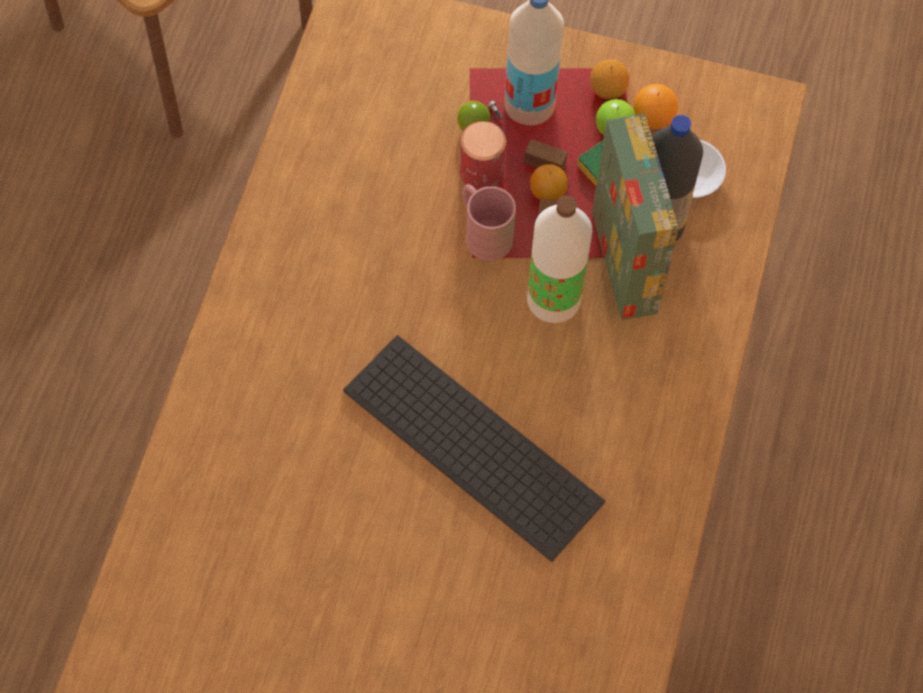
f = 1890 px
Question: Depth of the surface at (566, 154) from the viewer? (in feet)
Answer: 10.4

Question: Measure the bottle at (559, 261) to the block at (543, 155), straight line. (in feet)
Answer: 1.1

Question: In this picture, how far from the camera is the bottle at (559, 261)? (in feet)
Answer: 9.5

Question: From this vantage point, how far off is the block at (543, 155)? (in feet)
Answer: 10.4

Question: What's the z-distance of the can at (482, 155) from the camera? (in feet)
Answer: 10.1

Question: Work out how far the keyboard at (474, 448) is from the camera's viewpoint. (in feet)
Answer: 9.7

